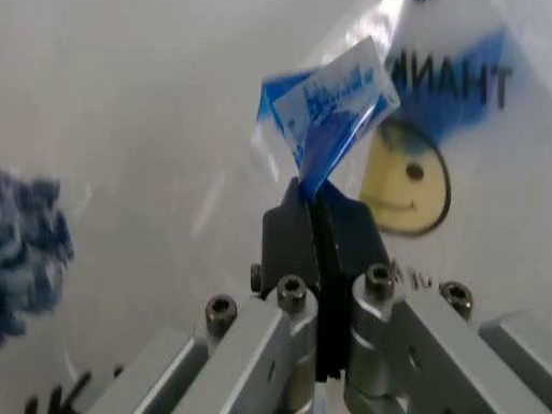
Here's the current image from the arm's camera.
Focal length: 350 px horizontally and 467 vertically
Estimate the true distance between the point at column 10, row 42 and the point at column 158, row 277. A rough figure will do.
Looks like 34cm.
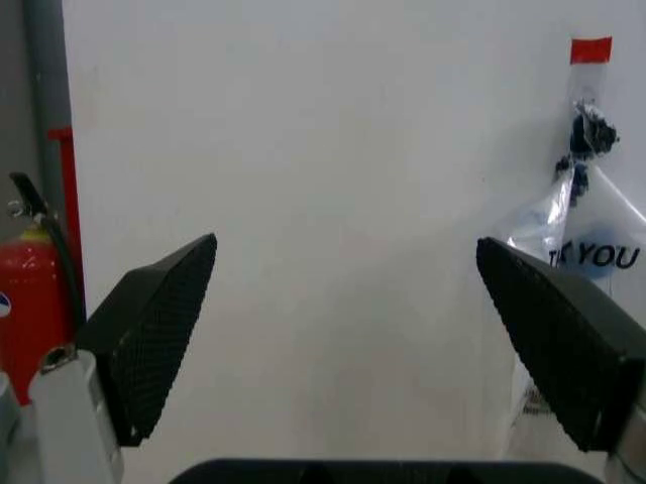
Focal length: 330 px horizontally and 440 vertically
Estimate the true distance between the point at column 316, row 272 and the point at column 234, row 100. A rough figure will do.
Looks like 24cm.
